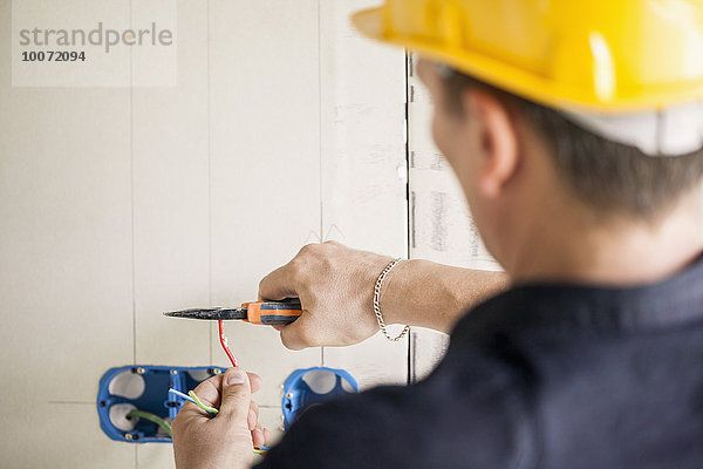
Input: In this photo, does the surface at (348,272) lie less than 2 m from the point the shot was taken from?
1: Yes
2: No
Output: 1: Yes
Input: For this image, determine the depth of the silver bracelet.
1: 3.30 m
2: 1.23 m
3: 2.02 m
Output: 2: 1.23 m
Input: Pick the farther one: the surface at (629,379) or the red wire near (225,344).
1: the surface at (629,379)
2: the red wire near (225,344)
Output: 2: the red wire near (225,344)
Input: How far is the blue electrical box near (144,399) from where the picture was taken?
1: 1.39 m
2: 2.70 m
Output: 1: 1.39 m
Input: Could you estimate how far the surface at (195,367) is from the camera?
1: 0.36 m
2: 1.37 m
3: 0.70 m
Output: 2: 1.37 m
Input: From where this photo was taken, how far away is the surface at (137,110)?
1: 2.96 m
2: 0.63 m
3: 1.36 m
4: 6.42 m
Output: 3: 1.36 m
